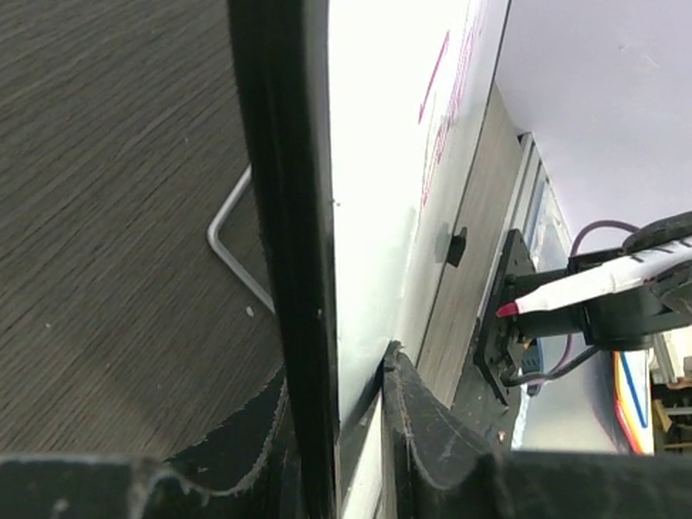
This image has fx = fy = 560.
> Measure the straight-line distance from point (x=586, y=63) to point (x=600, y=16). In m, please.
Between point (x=586, y=63) and point (x=600, y=16), the distance is 0.054 m.
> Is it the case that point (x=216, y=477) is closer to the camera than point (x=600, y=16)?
Yep
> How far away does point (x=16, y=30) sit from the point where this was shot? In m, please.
Looking through the camera, point (x=16, y=30) is about 0.203 m away.
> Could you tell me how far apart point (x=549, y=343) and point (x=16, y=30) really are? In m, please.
A string stretched from point (x=549, y=343) to point (x=16, y=30) would measure 0.571 m.
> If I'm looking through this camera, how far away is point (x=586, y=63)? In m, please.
The depth of point (x=586, y=63) is 0.670 m.
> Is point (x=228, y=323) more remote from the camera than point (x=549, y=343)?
Nope
